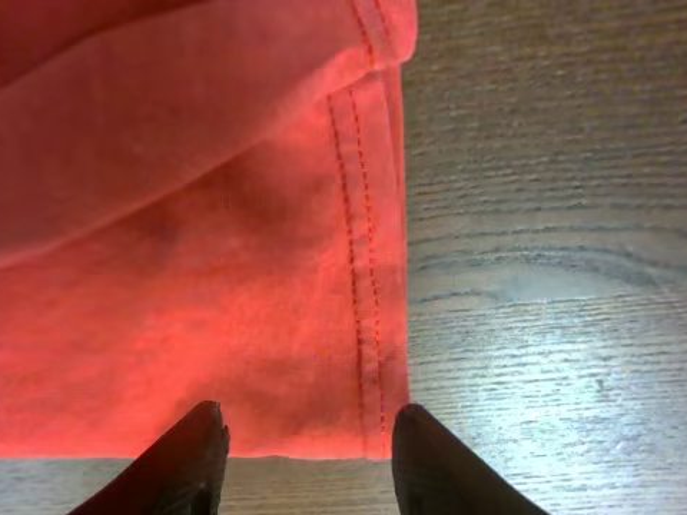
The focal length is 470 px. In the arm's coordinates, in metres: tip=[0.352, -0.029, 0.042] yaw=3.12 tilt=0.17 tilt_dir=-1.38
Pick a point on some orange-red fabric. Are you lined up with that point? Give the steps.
Orange-red fabric: at (129, 163)
Spot straight below the gripper: (313, 332)
Offset right in the picture ≈ -0.051 m
Offset up in the picture ≈ 0.049 m
Picture right, in the arm's axes = (cos(yaw), sin(yaw)) = (cos(3.12), sin(3.12)) = (-1.000, 0.022)
Picture up, in the arm's axes = (-sin(yaw), cos(yaw)) = (-0.022, -1.000)
Move = offset right × picture right + offset up × picture up = -0.051 × (-1.000, 0.022) + 0.049 × (-0.022, -1.000) = (0.050, -0.050) m
Target = tip + move = (0.352, -0.029) + (0.050, -0.050) = (0.402, -0.079) m
Length of the move = √(0.050² + (-0.050)²) = 0.071 m
Lined up (within 0.02 m)? 0.071 ≥ 0.02, so no
